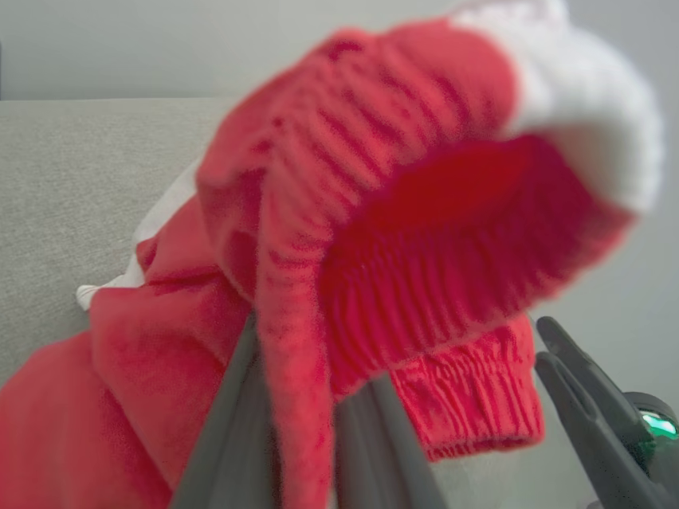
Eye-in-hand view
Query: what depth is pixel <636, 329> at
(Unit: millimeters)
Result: Maybe 855 millimeters.
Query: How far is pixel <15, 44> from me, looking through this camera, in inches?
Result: Estimated at 17.9 inches.
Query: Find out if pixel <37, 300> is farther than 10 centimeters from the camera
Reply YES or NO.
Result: YES
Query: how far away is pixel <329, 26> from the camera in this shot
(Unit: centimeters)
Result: Close to 75.7 centimeters.
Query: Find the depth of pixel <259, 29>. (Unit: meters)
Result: The depth is 0.678 meters.
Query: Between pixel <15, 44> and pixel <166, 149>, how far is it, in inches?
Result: My estimate is 13.7 inches.
